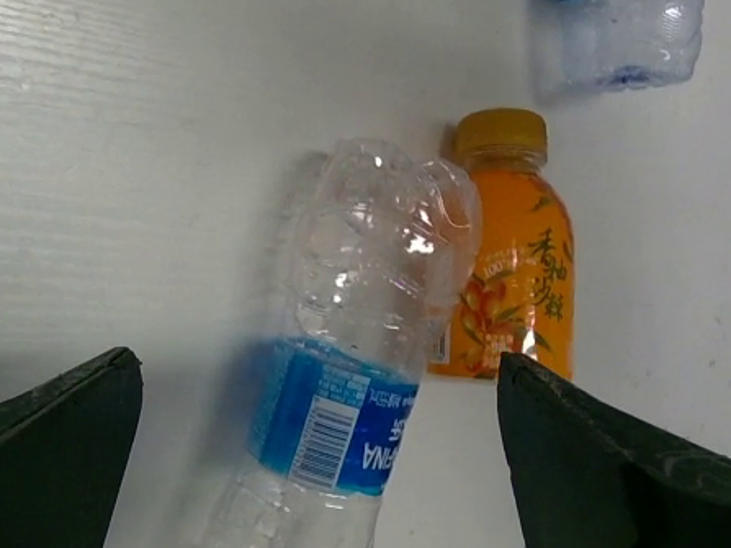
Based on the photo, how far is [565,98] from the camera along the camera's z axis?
0.350 metres

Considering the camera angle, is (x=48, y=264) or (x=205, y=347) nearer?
(x=48, y=264)

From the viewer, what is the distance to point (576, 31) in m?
0.318

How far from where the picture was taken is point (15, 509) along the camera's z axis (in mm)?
90

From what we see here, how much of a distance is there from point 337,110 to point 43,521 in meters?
0.197

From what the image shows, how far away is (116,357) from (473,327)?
0.512 ft

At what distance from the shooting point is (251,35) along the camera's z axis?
0.231 metres

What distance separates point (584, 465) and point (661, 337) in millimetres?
412

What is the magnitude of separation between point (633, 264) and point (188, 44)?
0.322 meters

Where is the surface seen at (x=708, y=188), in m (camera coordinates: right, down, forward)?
(0.247, -0.061, 0.472)

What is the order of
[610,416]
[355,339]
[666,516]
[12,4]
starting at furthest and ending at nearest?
[355,339], [12,4], [610,416], [666,516]

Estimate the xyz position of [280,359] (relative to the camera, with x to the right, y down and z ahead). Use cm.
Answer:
(-3.0, 3.0, 22.7)

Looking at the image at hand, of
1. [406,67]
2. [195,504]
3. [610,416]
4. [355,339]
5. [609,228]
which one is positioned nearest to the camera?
[610,416]

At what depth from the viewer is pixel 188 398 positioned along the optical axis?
0.786 feet

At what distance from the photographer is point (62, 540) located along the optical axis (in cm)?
10.5

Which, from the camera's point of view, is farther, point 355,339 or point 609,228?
point 609,228

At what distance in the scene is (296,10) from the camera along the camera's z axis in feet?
0.789

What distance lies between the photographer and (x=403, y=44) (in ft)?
0.903

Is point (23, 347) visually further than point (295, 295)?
No

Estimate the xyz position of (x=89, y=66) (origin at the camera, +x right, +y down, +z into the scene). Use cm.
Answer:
(-8.7, -6.5, 19.8)

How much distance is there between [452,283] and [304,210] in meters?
0.067

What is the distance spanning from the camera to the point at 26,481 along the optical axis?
3.68 inches

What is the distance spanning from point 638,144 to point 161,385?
321 mm
